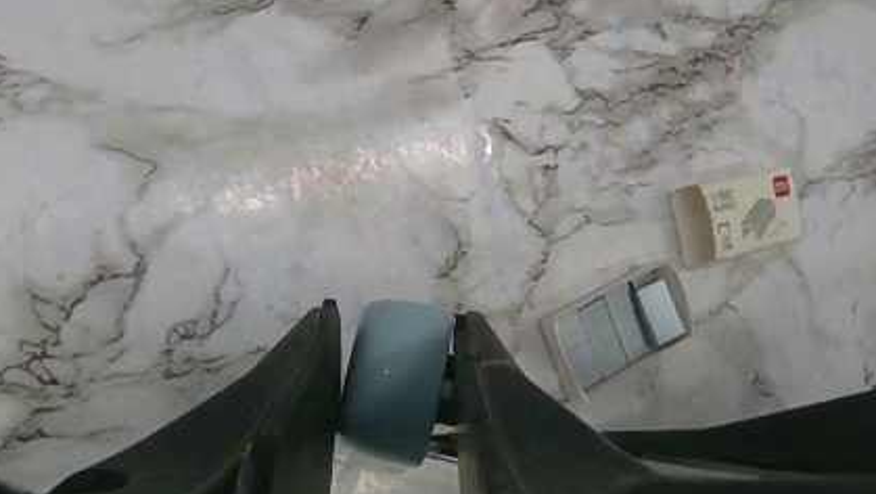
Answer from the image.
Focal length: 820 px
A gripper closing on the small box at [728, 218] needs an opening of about one inch.
